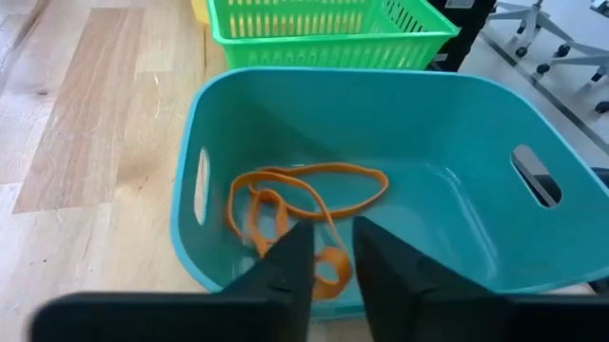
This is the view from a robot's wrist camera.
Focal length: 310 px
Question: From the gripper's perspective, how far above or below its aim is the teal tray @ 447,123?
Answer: 1.0 in up

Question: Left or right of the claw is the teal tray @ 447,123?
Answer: Right

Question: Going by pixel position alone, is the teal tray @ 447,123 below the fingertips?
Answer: No

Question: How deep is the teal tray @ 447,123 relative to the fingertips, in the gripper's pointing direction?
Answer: 2.6 in

